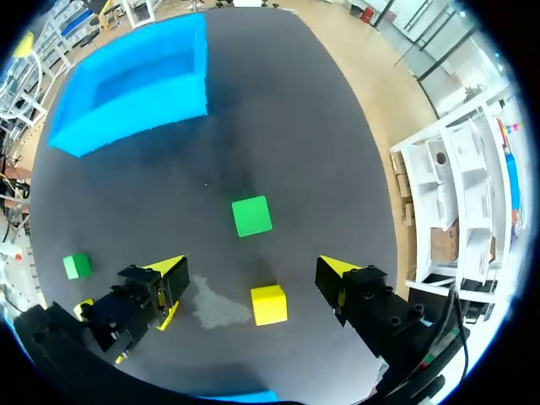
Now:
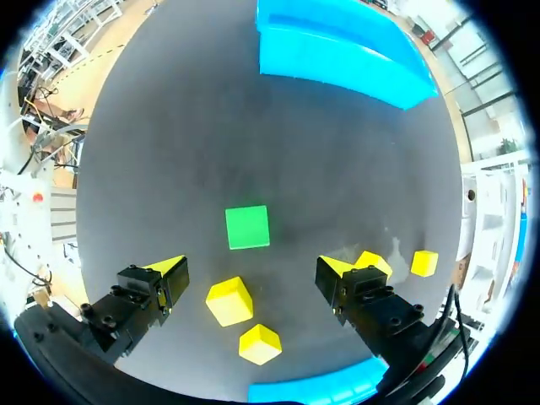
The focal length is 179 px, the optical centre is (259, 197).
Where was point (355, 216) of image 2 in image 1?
[132, 259]
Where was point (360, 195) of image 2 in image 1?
[132, 241]
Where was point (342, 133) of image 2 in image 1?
[117, 190]
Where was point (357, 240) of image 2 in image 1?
hidden
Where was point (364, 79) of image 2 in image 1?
[128, 127]
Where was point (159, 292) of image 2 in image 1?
on the gripper
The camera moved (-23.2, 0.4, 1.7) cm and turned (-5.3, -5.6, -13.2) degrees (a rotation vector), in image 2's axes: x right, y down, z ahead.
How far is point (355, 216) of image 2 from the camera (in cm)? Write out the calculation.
In image 1: (132, 259)
Lens distortion: too large to triangulate
Depth ≈ 15.6 cm
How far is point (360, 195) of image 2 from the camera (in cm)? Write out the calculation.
In image 1: (132, 241)
Lens distortion: too large to triangulate
Depth ≈ 15.7 cm
